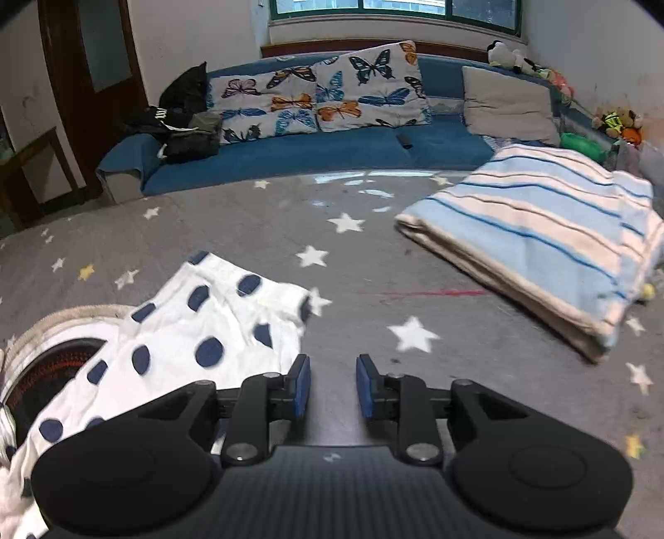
<question>Looking at this photo, what's the depth of the folded blue-and-cream striped blanket at pixel (539, 248)?</question>
<answer>Seen from the camera, the folded blue-and-cream striped blanket at pixel (539, 248) lies at a depth of 17.9 centimeters.</answer>
<question>Which one is less deep in the scene, point (296, 98) or point (364, 27)?</question>
<answer>In this photo, of point (296, 98) and point (364, 27), the one closer to the camera is point (296, 98).</answer>
<question>depth of point (214, 219)</question>
<answer>In this image, the depth of point (214, 219) is roughly 29.3 centimeters.</answer>
<question>Can you tell how far point (71, 210) is from the camera?</question>
<answer>Relative to the camera, point (71, 210) sits at a depth of 192.7 centimeters.</answer>
<question>Measure point (101, 229) to the folded blue-and-cream striped blanket at pixel (539, 248), straight line.</question>
<answer>Going straight from point (101, 229) to the folded blue-and-cream striped blanket at pixel (539, 248) covers 46.2 centimeters.</answer>
<question>I'd like the distance from the camera to point (101, 229).</question>
<answer>The estimated depth of point (101, 229) from the camera is 31.0 centimeters.</answer>
<question>What's the camera depth reading for point (509, 221)?</question>
<answer>The estimated depth of point (509, 221) from the camera is 20.4 centimeters.</answer>
